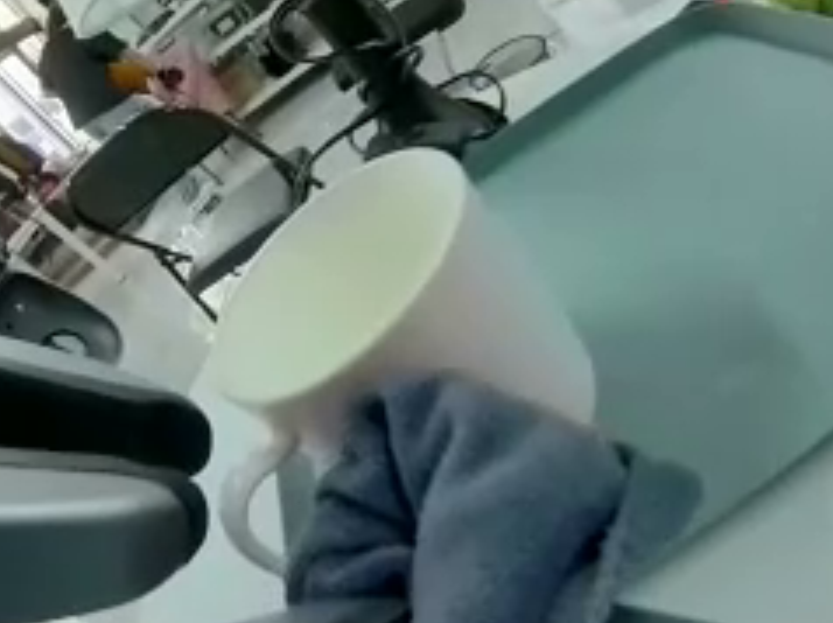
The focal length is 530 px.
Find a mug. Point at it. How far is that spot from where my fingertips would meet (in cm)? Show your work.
Where the fingertips would meet: pixel (426, 579), depth ~ 10.7 cm
Mug: pixel (390, 274), depth ~ 12.9 cm
Ahead = object depth - fingertip depth = 12.9 - 10.7 = 2.2 cm
Right of the fingertips ~ -1.0 cm
Down from the fingertips ~ -6.7 cm
Distance = sqrt(ahead**2 + right**2 + down**2) = sqrt(2.2**2 + (-1.0)**2 + (-6.7)**2) = 7.1 cm
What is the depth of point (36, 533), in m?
0.073
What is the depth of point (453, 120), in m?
0.301
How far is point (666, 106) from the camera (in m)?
0.258
